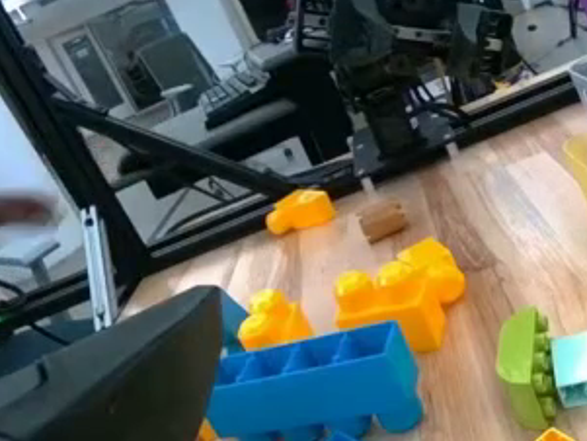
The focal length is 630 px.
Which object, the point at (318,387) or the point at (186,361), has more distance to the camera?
point at (318,387)
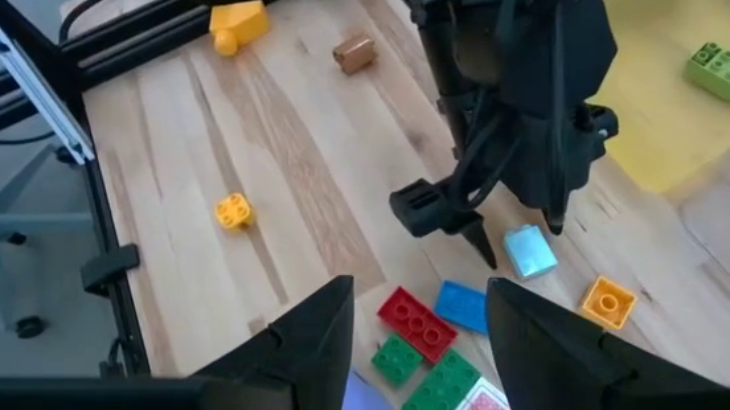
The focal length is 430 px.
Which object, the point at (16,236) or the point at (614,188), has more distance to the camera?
point at (16,236)
